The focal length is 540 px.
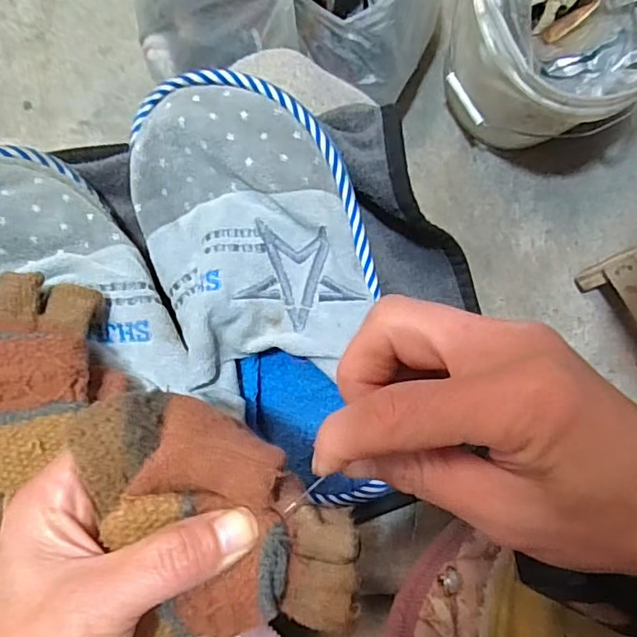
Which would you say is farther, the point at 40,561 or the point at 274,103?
the point at 274,103

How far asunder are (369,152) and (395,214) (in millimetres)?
33

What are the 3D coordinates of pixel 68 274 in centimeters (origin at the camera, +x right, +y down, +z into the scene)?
(-12.4, -1.9, 28.5)

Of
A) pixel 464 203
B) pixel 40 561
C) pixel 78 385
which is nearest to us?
pixel 40 561

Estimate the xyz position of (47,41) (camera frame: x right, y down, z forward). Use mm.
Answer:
(-346, -349, 776)

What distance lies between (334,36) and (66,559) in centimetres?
64.1

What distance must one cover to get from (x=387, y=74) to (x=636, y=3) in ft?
1.028

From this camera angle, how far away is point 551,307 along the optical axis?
0.804 meters

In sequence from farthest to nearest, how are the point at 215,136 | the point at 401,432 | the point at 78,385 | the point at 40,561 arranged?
the point at 215,136
the point at 78,385
the point at 40,561
the point at 401,432

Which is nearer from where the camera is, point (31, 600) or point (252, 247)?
point (31, 600)

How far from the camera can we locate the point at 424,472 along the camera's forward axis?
0.167m

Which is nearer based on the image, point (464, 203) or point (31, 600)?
point (31, 600)

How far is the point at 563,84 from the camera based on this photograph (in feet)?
2.268

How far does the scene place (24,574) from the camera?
168mm

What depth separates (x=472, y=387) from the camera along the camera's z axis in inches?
5.60

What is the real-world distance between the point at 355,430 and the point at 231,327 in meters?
0.128

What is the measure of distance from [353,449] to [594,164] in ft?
2.715

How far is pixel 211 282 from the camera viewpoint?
26.3 cm

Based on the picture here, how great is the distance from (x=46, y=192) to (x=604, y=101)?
23.13 inches

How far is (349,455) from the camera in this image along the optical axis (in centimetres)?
15.9

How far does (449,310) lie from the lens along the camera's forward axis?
0.167 metres

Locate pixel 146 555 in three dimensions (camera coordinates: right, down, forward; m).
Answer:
(-0.053, 0.075, 0.164)

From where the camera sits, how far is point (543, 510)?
0.145 m
